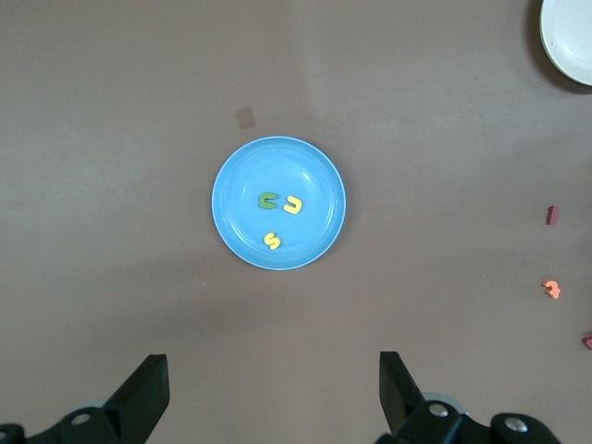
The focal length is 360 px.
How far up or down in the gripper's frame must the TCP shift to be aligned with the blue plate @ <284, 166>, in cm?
It's 11.8 cm up in the gripper's frame.

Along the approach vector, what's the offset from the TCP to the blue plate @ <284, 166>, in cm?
Around 38.8 cm to go.

